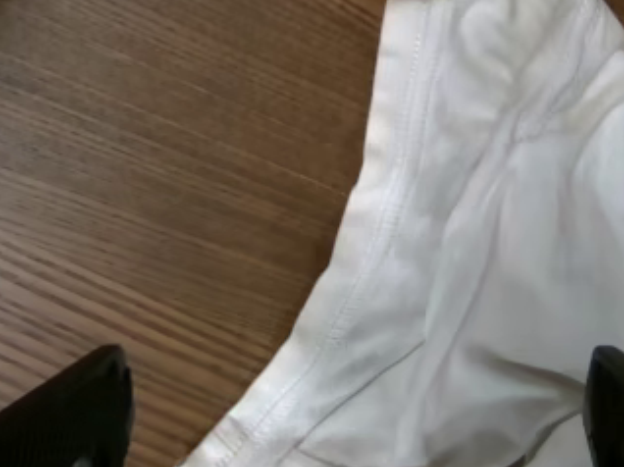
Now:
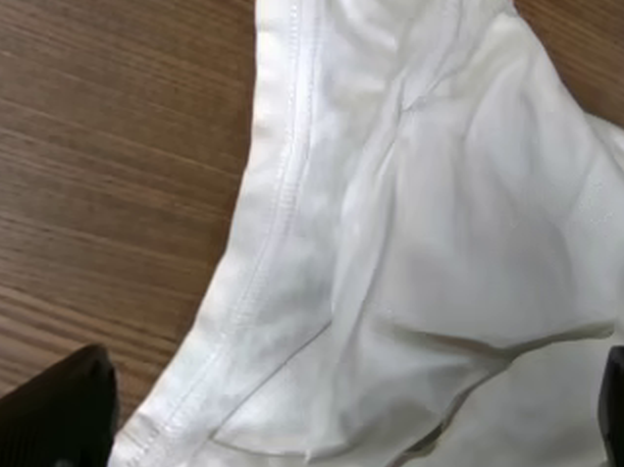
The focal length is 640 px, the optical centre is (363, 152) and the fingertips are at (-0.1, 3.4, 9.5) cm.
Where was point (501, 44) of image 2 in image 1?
[616, 82]
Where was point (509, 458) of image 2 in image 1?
out of view
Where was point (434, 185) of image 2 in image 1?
[538, 216]
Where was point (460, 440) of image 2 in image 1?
out of view
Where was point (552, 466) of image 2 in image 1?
out of view
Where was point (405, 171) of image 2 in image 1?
[510, 201]
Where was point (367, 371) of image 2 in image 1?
[455, 395]
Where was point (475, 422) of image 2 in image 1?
[559, 458]
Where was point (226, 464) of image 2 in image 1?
out of view
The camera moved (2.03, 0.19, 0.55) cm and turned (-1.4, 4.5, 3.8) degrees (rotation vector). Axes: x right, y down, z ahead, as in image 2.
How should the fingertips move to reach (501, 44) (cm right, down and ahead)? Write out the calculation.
Match in image 1: (616, 82)
Lens distortion: small
Without the rotation = (616, 82) rotated by (1.4, -4.5, -3.8) degrees = (555, 54)
Shift in x = 555 - 501 = 54 px
Pixels from centre = 555 - 363 = 192 px
Depth = (focal length × move right - pixels from centre × move ahead) / shift = (640 × 2.03 - 192 × 0.55) / 54 = (1299.2 - 105.6) / 54 = 1193.6 / 54 = 22.1 cm
Right of the camera = (x - centre x) × depth / focal length = (501 - 363) × 22.1 / 640 = 4.8 cm
Down from the camera = (y - centre y) × depth / focal length = (44 - 152) × 22.1 / 640 = -3.7 cm
Offset = (right, down, depth) - fingertips = (4.8, -3.7, 22.1) - (-0.1, 3.4, 9.5) = (4.9, -7.1, 12.6) cm
Is that point where the fingertips would close? no
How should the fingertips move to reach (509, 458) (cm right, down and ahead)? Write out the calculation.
Match in image 1: out of view, so can't triangulate
Depth by eye ≈ 27.1 cm
Right of the camera = (x - centre x) × depth / focal length = (509 - 363) × 27.1 / 640 = 6.2 cm
Down from the camera = (y - centre y) × depth / focal length = (458 - 152) × 27.1 / 640 = 13.0 cm
Offset = (right, down, depth) - fingertips = (6.2, 13.0, 27.1) - (-0.1, 3.4, 9.5) = (6.3, 9.6, 17.6) cm
Is that point where the fingertips would close? no
